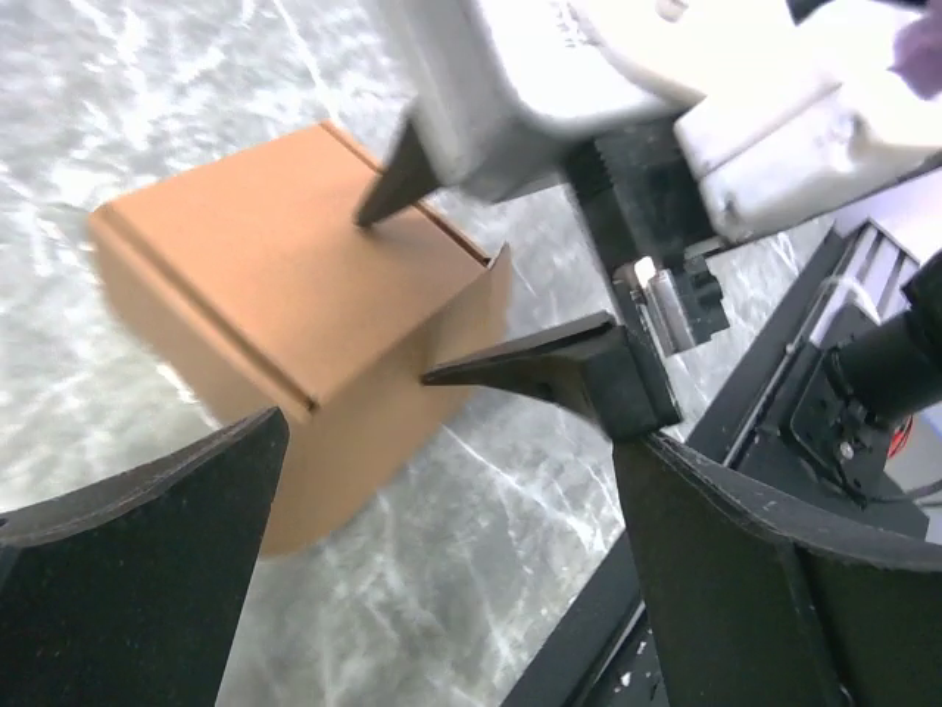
> How far left or right should I steer the arm to line up with the brown box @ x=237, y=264?
A) 7.4 centimetres left
B) 7.4 centimetres right
A
> How far must the jaws travel forward to reach the level of the brown box?
A) 6.7 centimetres
B) 13.3 centimetres
A
